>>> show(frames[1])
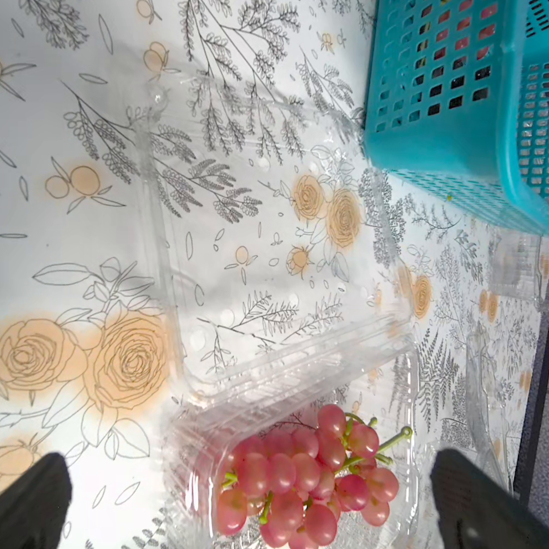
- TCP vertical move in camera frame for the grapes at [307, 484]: down
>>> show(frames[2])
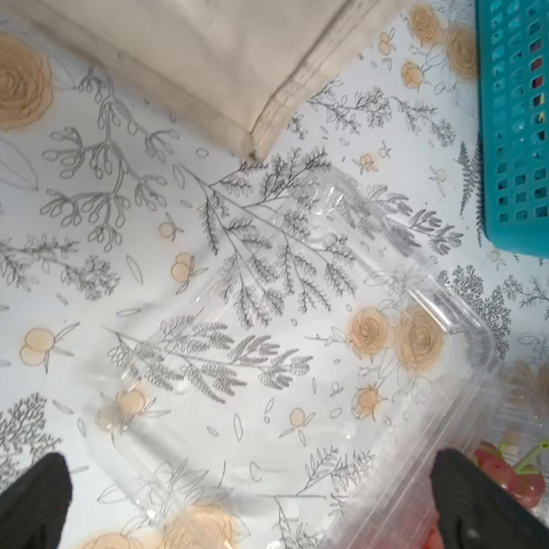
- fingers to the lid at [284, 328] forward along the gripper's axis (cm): 10.5
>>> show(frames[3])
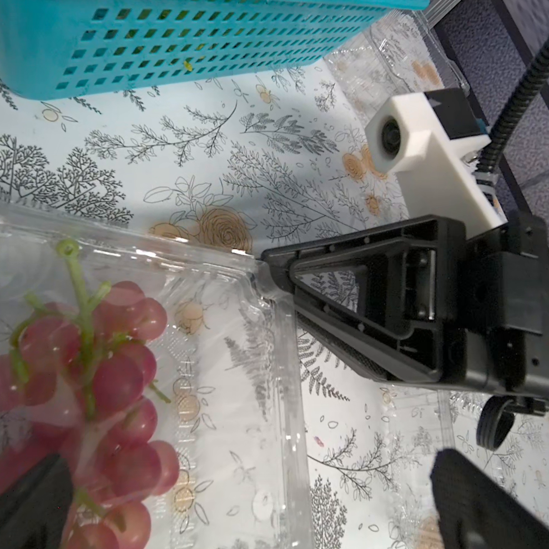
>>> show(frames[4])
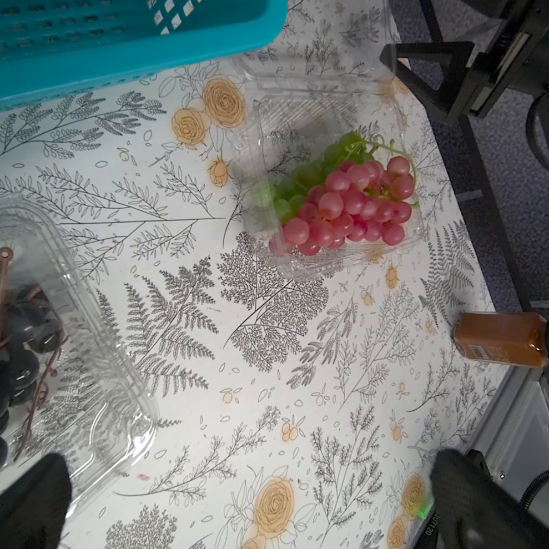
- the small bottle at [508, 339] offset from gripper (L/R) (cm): 28.2 to the right
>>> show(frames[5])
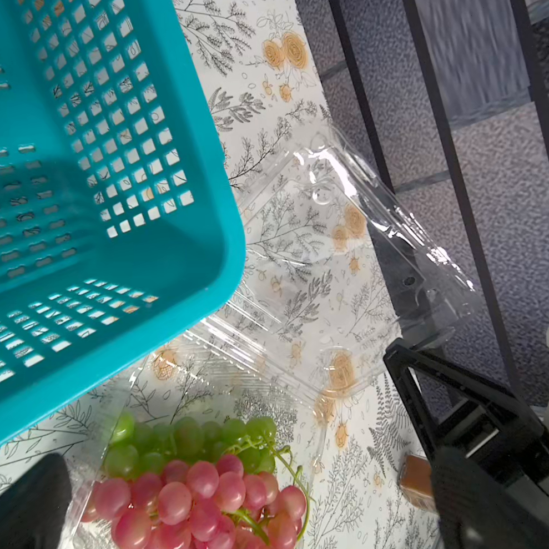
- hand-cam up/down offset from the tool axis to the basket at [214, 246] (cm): 0.5 up
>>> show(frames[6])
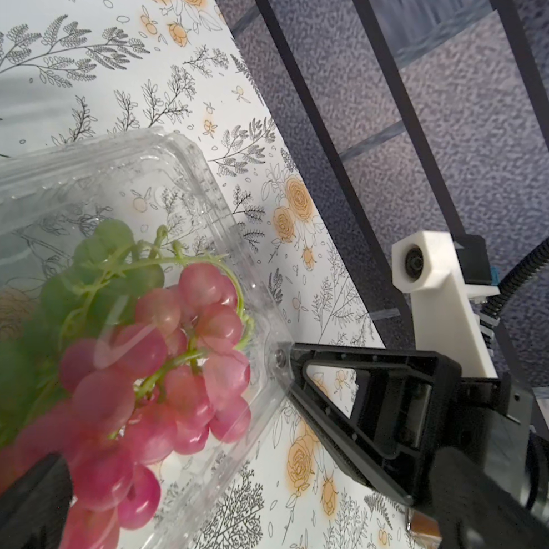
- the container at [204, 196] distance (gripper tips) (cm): 19.1
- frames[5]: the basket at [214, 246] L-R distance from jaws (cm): 1.6 to the left
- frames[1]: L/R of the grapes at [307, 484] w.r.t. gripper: right
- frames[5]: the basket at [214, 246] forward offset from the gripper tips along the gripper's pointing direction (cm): 11.1
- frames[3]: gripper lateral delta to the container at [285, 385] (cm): 2.4 to the right
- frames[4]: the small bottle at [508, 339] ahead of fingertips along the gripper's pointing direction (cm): 25.7
